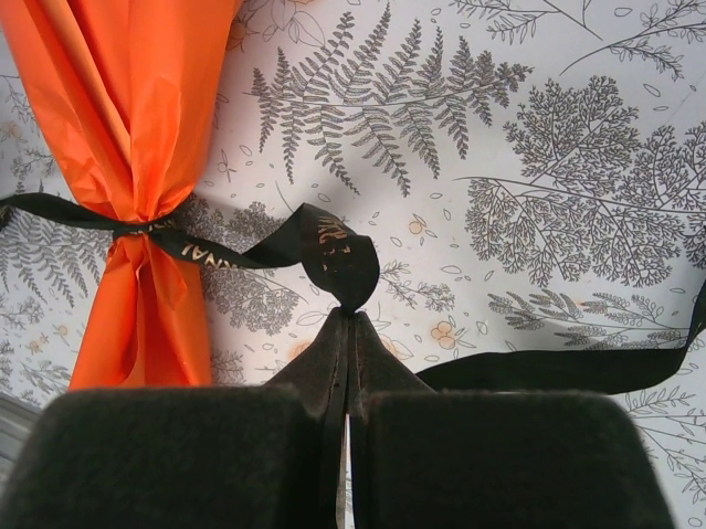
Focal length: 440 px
Question: How far does the camera sit from the ribbon near (329, 250)? Answer in a sentence.
Answer: The distance from the camera to the ribbon near (329, 250) is 6.3 in.

Question: What distance is pixel (196, 77) from the camera at? Answer in a sentence.
Answer: From the viewpoint of this photo, pixel (196, 77) is 8.6 in away.

Question: The ribbon near (329, 250) and pixel (560, 120): distance? Answer in a sentence.
Answer: Taking depth into account, the ribbon near (329, 250) and pixel (560, 120) are 5.7 in apart.

Question: Which is nearer to the camera, would you say: pixel (607, 147) or pixel (439, 272)? Answer in a sentence.
Answer: Between pixel (607, 147) and pixel (439, 272), the one that comes first in depth is pixel (607, 147).

Question: Depth reading at pixel (587, 221)? Answer in a sentence.
Answer: Pixel (587, 221) has a depth from the camera of 8.8 in.

Question: How far back from the lens is pixel (674, 366)? Answer in a sentence.
Answer: The distance from the camera to pixel (674, 366) is 8.9 in.

